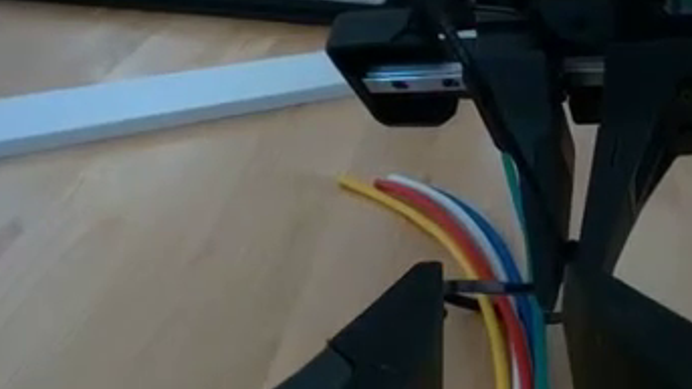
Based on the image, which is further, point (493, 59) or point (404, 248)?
point (404, 248)

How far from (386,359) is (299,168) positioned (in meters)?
0.27

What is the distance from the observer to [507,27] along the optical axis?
8.39 inches

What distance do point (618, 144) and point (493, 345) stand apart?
0.09 metres

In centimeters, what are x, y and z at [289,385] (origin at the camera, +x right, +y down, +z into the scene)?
(-0.5, 1.9, 6.8)

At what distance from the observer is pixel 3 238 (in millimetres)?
303

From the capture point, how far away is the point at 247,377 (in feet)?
0.77

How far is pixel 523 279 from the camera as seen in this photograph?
0.27 m

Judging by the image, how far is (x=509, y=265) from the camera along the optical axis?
27.0cm

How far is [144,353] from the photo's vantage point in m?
0.25

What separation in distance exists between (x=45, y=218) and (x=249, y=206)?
0.09 m

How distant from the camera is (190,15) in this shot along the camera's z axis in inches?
20.25

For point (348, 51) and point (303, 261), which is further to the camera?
point (303, 261)

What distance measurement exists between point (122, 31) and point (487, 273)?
345 mm

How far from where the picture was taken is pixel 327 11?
19.10 inches

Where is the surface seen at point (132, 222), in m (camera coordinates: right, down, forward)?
(-0.093, 0.012, 0.309)

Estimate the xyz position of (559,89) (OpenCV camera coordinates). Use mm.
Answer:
(69, -34, 203)

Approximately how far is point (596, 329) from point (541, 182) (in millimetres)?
105

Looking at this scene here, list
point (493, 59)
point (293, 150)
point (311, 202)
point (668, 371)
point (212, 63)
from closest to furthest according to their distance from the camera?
1. point (668, 371)
2. point (493, 59)
3. point (311, 202)
4. point (293, 150)
5. point (212, 63)

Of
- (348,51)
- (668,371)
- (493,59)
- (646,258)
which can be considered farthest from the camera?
(646,258)

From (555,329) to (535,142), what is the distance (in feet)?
0.30

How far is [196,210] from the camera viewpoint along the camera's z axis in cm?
31.5

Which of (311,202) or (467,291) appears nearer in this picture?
(467,291)
